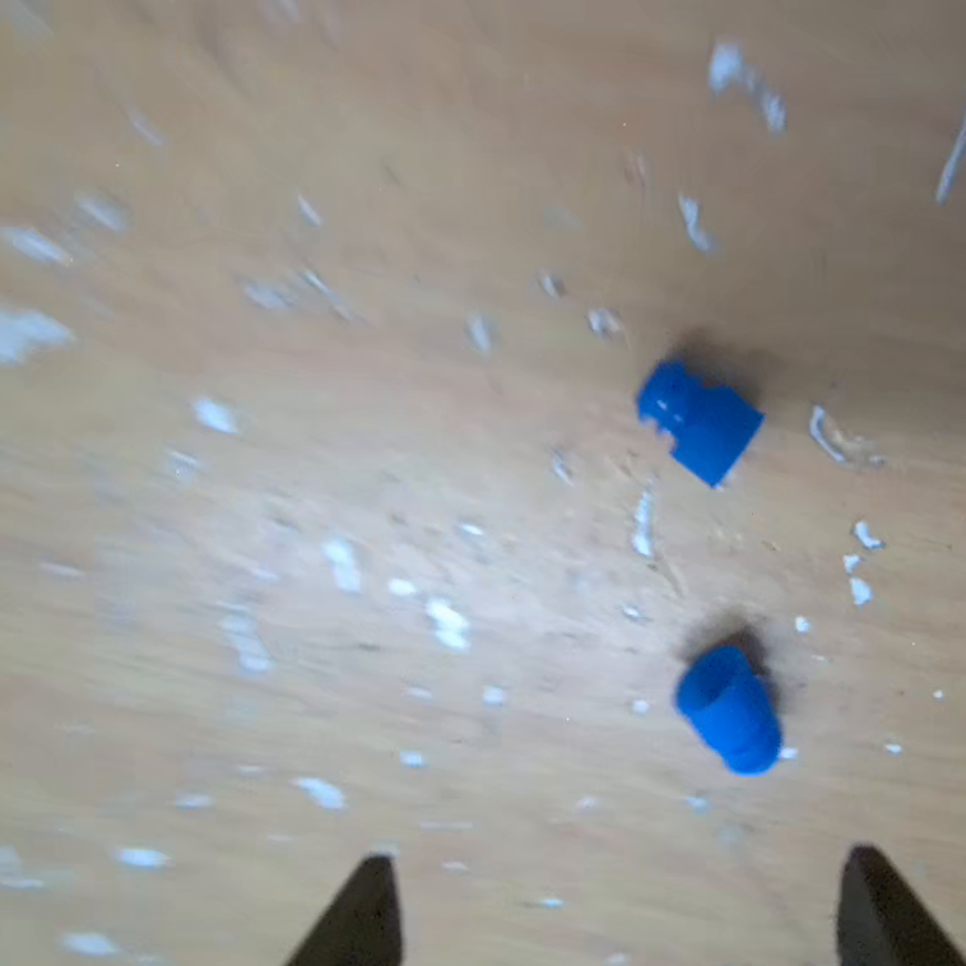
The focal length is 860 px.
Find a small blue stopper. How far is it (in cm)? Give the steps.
Location: (706, 417)
Endpoints: (647, 384), (741, 453)
Span in the image = sqrt((741 - 647)^2 + (453 - 384)^2) = 117 px
Physical span: about 2.0 cm
Depth = focal length * physical span / span in the image = 860 * 2.0 / 117 = 14.7 cm
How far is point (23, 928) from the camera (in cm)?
20.5
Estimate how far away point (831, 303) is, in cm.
15.0
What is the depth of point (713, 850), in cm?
17.9
